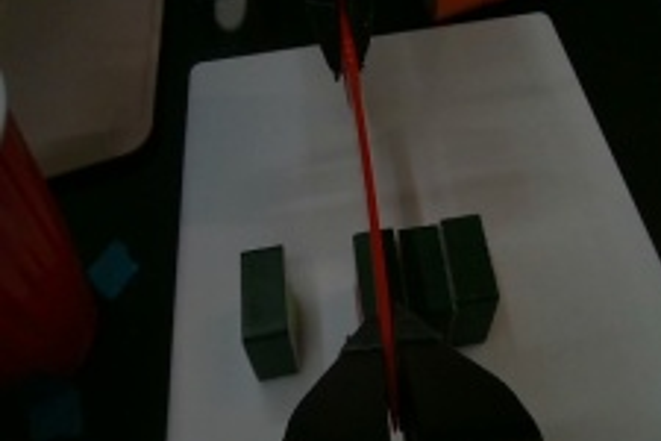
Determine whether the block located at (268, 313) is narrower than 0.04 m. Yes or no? Yes
